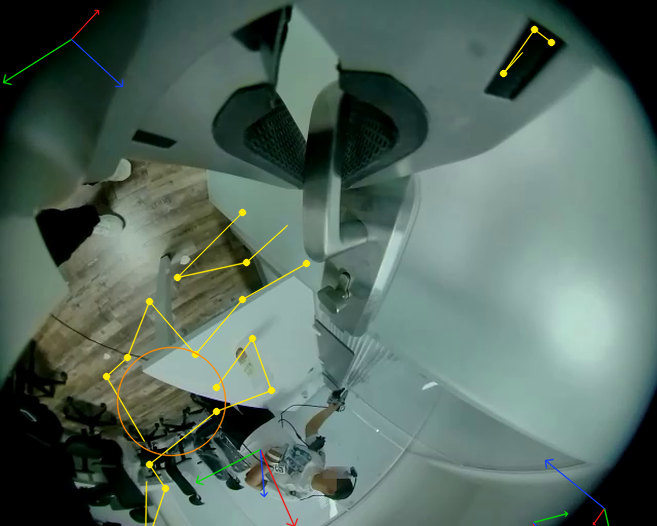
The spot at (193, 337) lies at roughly 320 mm from the camera.
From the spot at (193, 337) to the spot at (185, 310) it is 944 mm.
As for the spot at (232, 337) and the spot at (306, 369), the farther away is the spot at (306, 369).
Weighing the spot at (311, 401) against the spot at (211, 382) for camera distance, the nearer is the spot at (211, 382).
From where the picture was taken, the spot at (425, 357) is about 345 mm away.
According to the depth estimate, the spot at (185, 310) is 927 mm from the camera.
